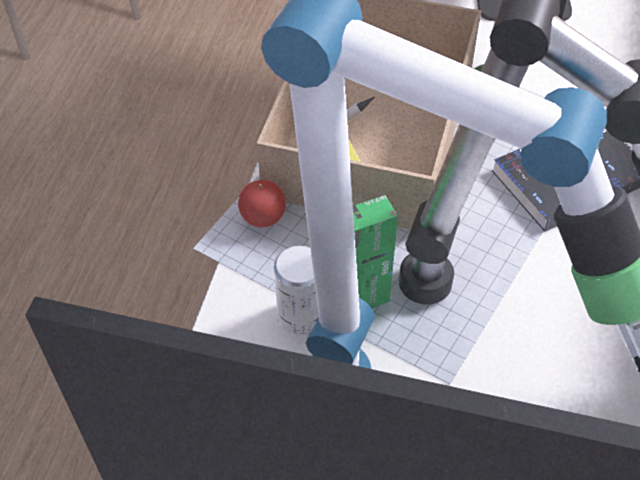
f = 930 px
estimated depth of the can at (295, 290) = 3.9 feet
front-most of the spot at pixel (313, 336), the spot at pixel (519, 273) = the spot at pixel (313, 336)
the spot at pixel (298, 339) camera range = 4.2 feet
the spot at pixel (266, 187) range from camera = 4.4 feet
